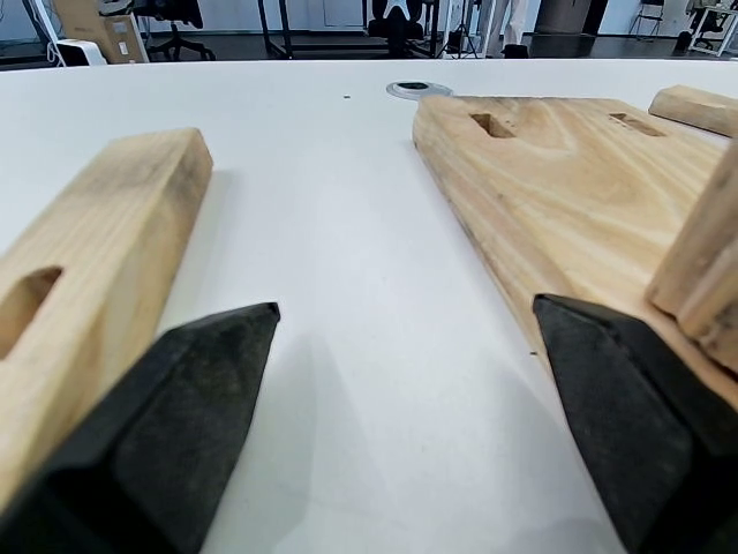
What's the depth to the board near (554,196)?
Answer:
Around 6.0 in.
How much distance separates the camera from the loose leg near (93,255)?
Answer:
It's about 4.3 in away.
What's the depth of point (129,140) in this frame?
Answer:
Depth: 7.2 in.
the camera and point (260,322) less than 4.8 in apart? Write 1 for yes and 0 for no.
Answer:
1
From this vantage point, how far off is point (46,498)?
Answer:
It's roughly 1.7 in from the lens.
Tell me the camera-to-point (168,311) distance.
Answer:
Estimated at 5.0 in.
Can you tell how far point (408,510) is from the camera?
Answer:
Roughly 3.3 in.
